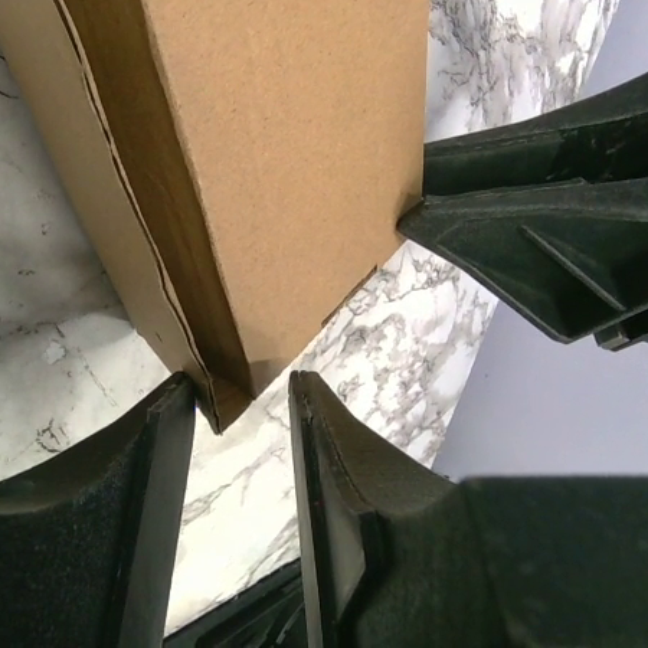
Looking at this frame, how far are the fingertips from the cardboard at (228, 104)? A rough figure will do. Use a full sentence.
The distance separating the cardboard from the fingertips is 73 millimeters.

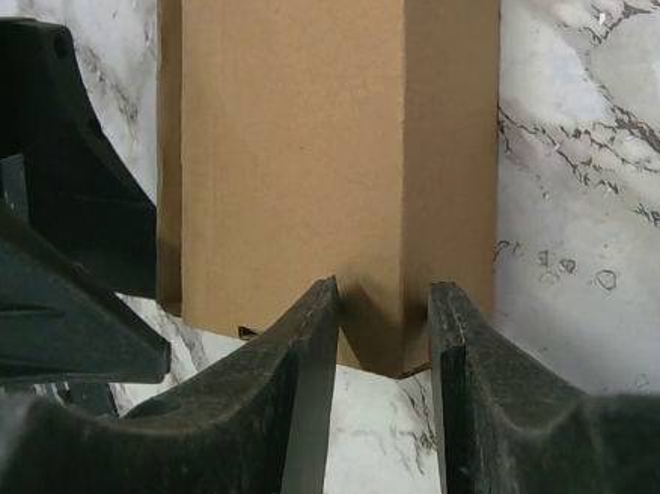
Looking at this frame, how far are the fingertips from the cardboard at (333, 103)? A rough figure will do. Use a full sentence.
The distance separating the cardboard at (333, 103) from the fingertips is 50 millimeters.

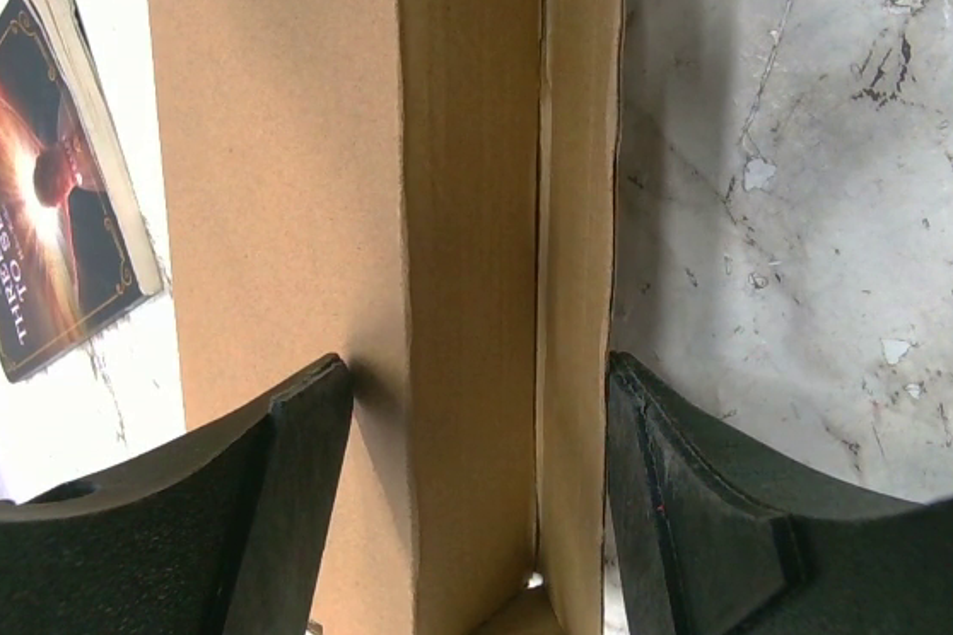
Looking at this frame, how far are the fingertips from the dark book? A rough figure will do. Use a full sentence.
The distance separating the dark book from the fingertips is 296 millimeters.

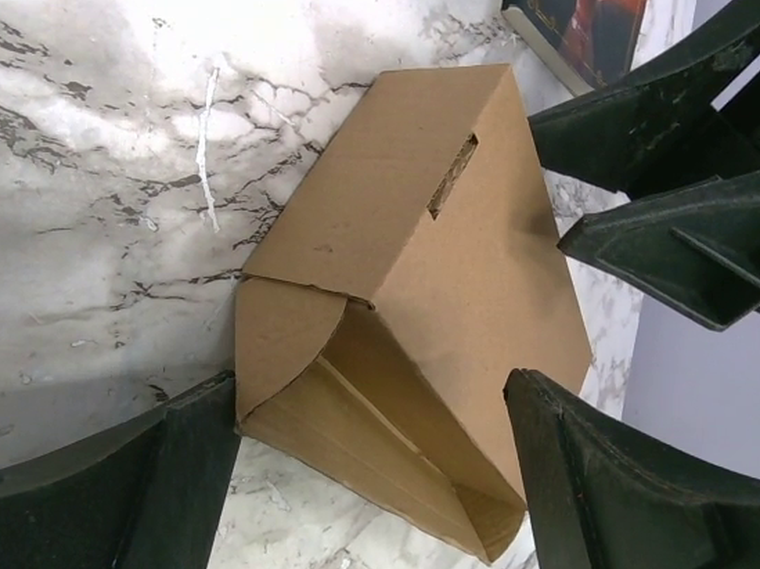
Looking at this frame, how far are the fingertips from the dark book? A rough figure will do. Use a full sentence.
The distance separating the dark book from the fingertips is 258 millimeters.

